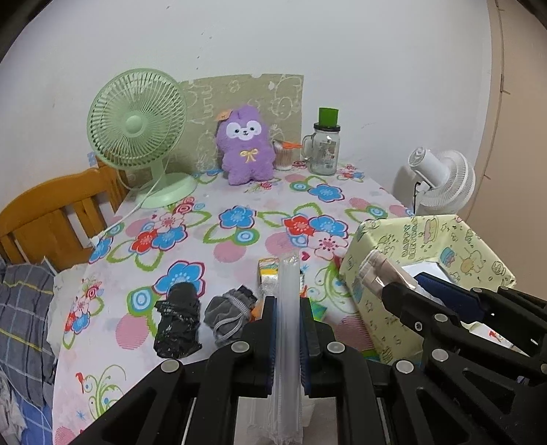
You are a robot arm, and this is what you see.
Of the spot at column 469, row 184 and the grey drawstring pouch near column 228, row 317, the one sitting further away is the spot at column 469, row 184.
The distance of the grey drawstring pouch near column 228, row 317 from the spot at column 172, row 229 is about 25.6 cm.
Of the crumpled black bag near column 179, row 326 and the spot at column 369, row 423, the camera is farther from the crumpled black bag near column 179, row 326.
